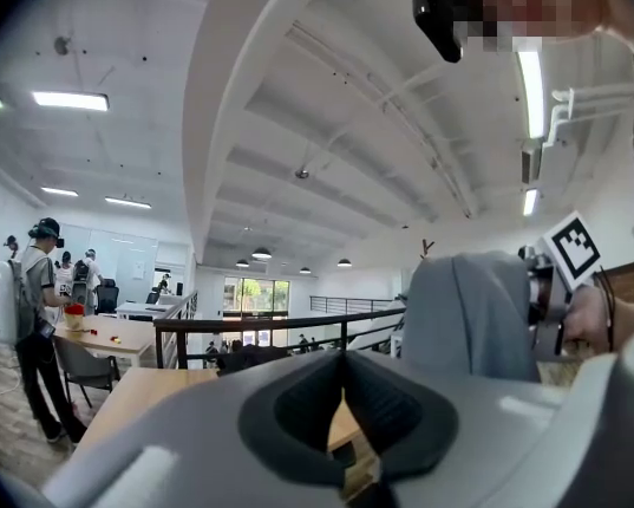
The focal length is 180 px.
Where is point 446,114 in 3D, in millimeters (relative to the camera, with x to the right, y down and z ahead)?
(1672, -1935, 1665)

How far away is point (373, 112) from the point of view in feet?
6.733

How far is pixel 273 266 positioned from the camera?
23.024 feet

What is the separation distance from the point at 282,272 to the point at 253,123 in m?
5.390

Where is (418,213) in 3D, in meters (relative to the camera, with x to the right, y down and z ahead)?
(2.846, -1.191, 4.491)

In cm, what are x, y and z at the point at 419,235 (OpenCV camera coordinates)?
(329.0, -62.1, 514.7)

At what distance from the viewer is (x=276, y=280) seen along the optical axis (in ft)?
23.225

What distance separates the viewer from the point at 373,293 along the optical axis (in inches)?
234.34

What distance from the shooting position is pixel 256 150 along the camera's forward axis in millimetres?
3164

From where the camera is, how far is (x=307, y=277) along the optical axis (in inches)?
280.21

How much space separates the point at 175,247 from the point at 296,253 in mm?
4362

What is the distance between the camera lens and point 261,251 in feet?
15.542

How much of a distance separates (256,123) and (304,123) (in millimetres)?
803

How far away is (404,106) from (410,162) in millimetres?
1408

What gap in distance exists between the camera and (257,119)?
95.54 inches

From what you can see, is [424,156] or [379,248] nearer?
[424,156]

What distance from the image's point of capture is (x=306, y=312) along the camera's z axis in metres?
6.939

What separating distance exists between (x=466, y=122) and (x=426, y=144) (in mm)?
713

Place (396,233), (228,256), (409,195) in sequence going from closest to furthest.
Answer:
(409,195) → (396,233) → (228,256)

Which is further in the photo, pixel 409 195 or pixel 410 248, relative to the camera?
pixel 410 248

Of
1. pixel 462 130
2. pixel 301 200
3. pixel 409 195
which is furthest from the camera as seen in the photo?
pixel 301 200

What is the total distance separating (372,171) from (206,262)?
22.170 feet

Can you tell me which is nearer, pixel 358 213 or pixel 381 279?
pixel 358 213
